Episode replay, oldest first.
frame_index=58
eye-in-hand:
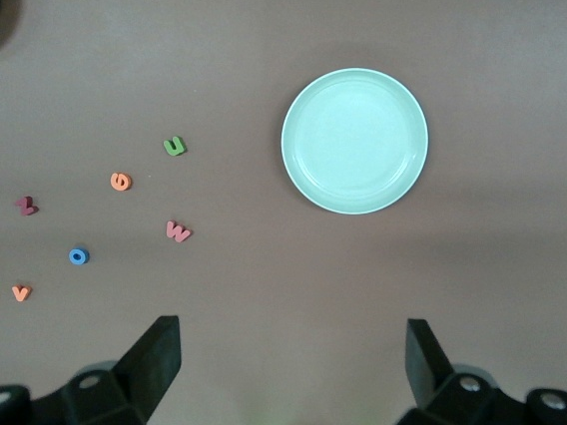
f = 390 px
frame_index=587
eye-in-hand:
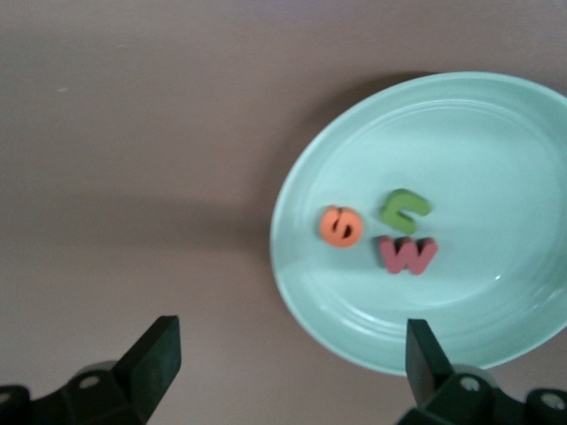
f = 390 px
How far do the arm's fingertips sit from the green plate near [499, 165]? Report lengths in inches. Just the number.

5.8

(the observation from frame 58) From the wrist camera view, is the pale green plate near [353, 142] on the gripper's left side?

No.

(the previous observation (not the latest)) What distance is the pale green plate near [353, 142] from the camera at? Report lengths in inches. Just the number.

21.4

